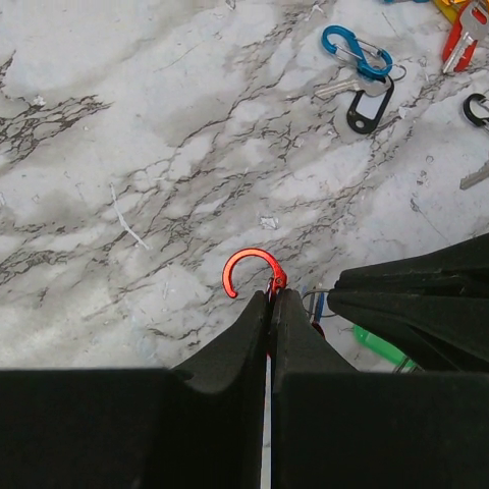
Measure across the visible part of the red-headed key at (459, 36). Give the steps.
True span: about 2.1 cm
Opposite edges: (450, 32), (476, 44)
Span in the image = sqrt((476 - 450)^2 + (44 - 32)^2) = 29 px
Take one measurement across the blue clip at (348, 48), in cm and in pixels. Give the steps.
True span: about 5.1 cm
Opposite edges: (323, 34), (389, 71)
Span in the image = sqrt((389 - 323)^2 + (71 - 34)^2) = 76 px
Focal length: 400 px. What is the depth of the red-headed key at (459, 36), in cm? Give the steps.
Distance = focal length * true span / span in the image = 400 * 2.1 / 29 = 29.0 cm
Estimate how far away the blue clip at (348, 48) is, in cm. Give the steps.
Distance = focal length * true span / span in the image = 400 * 5.1 / 76 = 26.8 cm
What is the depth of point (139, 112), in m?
0.24
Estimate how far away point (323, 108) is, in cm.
26.1
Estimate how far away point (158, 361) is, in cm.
22.3
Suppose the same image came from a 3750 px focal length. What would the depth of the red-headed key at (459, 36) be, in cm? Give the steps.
Distance = focal length * true span / span in the image = 3750 * 2.1 / 29 = 271.6 cm
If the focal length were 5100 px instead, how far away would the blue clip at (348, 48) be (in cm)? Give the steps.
Distance = focal length * true span / span in the image = 5100 * 5.1 / 76 = 342.2 cm
